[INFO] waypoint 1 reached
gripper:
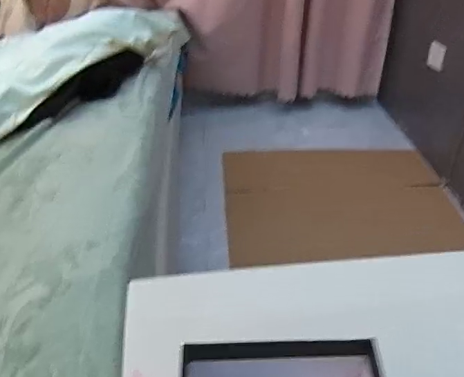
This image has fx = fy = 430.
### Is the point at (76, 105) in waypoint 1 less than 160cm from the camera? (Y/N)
Y.

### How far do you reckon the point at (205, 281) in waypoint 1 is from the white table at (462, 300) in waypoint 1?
21.2cm.

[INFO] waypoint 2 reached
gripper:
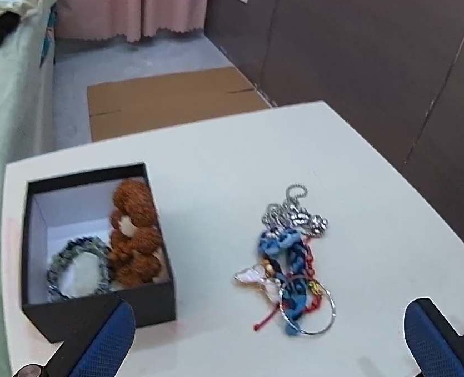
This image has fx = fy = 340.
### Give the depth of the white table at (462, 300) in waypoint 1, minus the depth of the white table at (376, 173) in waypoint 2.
-8.6cm.

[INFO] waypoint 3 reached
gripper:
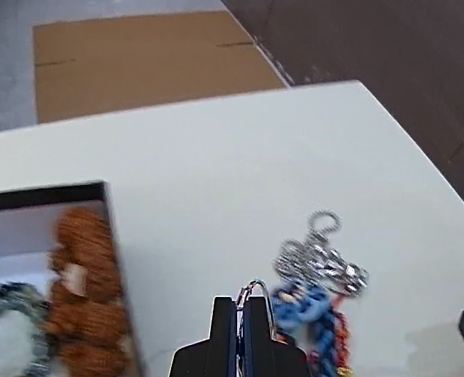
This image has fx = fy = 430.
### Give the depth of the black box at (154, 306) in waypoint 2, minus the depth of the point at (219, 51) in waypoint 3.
-104.7cm.

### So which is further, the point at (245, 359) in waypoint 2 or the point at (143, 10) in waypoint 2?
The point at (143, 10) in waypoint 2.

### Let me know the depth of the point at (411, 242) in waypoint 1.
103.7cm.

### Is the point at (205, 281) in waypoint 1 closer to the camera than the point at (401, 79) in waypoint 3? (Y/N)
Y.

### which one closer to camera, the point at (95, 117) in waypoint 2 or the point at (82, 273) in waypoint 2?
The point at (82, 273) in waypoint 2.

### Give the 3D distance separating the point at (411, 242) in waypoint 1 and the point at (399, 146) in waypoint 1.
56.1cm.

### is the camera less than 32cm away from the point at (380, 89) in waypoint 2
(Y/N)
N.

